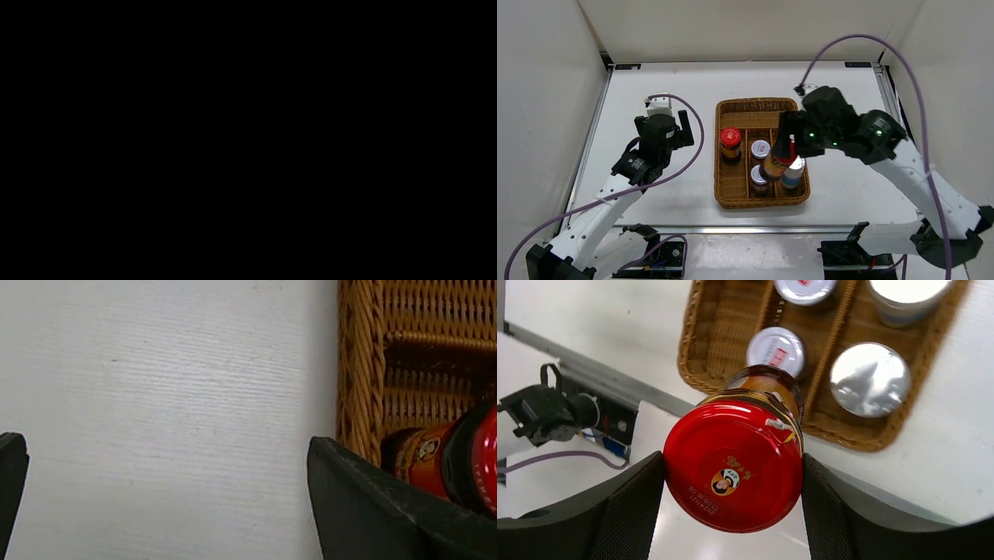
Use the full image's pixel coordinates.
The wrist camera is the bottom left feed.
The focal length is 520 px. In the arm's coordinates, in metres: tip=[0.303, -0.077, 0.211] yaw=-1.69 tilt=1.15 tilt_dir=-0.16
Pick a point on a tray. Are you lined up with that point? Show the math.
Tray: at (360, 293)
Where the gripper would land if it went straight down: (150, 493)
Offset right in the picture ≈ 0.128 m
Offset up in the picture ≈ 0.119 m
Picture right, in the arm's axes = (cos(yaw), sin(yaw)) = (cos(-1.69), sin(-1.69)) = (-0.119, -0.993)
Picture up, in the arm's axes = (-sin(yaw), cos(yaw)) = (0.993, -0.119)
Move = offset right × picture right + offset up × picture up = 0.128 × (-0.119, -0.993) + 0.119 × (0.993, -0.119) = (0.103, -0.141) m
Goal = tip + move = (0.303, -0.077) + (0.103, -0.141) = (0.406, -0.218) m
Length of the move = √(0.103² + (-0.141)²) = 0.175 m
Lined up (within 0.02 m)? 0.175 ≥ 0.02, so no
